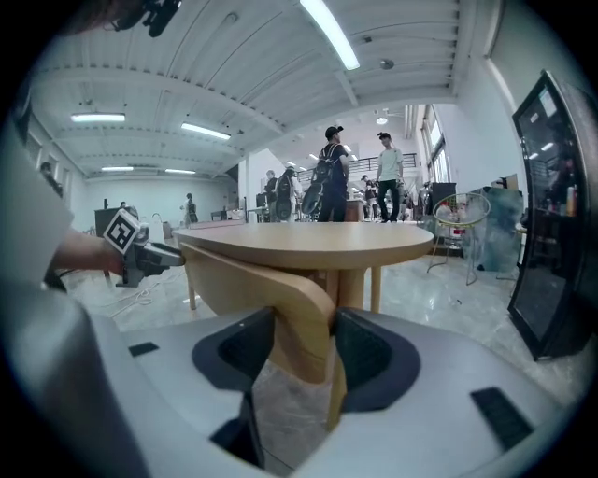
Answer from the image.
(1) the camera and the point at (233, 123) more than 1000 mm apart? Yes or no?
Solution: yes
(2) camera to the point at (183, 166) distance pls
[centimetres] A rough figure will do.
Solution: 404 cm
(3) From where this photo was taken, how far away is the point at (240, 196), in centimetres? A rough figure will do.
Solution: 473 cm
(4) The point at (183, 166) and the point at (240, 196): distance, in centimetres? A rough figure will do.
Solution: 267 cm
